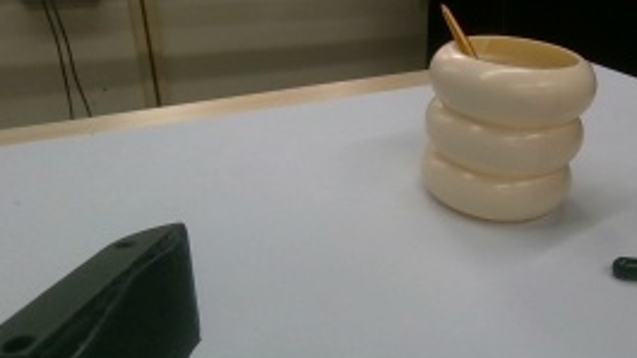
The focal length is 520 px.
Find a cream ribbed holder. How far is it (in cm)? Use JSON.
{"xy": [513, 94], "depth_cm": 28.9}
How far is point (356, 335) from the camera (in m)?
0.243
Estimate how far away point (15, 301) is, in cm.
24.5
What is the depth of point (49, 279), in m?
0.260
